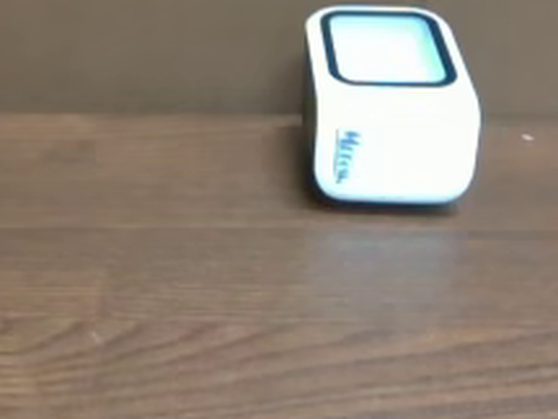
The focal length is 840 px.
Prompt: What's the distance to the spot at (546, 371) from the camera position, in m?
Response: Somewhere near 0.401 m.

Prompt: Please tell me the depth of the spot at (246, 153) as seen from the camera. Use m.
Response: Approximately 0.572 m.

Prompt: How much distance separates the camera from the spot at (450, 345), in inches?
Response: Looks like 16.2 in.

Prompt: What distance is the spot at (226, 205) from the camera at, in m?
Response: Approximately 0.505 m.

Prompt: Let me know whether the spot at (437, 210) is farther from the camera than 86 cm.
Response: no

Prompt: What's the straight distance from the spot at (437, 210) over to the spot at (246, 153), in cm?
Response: I get 12.9 cm.

